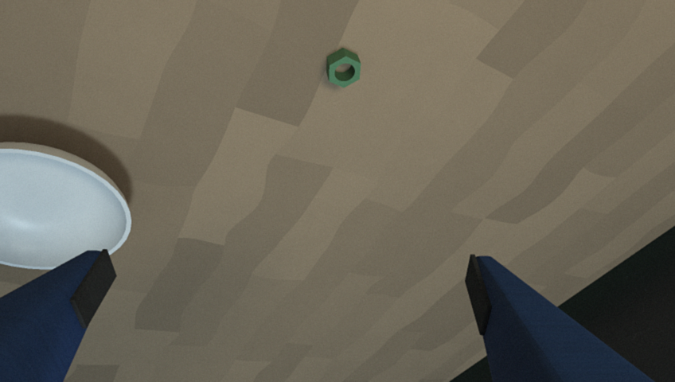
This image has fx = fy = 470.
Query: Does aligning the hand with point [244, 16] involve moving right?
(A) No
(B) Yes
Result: (A) No
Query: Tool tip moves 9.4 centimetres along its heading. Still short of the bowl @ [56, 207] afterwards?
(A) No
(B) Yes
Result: (B) Yes
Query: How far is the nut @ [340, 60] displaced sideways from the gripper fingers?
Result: right by 1.1 centimetres
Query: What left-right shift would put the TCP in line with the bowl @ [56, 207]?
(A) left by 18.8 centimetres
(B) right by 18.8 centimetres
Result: (A) left by 18.8 centimetres
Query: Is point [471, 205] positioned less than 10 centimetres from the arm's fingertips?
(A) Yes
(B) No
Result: (B) No
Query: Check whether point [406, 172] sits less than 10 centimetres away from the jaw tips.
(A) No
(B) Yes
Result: (A) No
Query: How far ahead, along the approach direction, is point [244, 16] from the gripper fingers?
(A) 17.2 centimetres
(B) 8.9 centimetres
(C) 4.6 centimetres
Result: (A) 17.2 centimetres
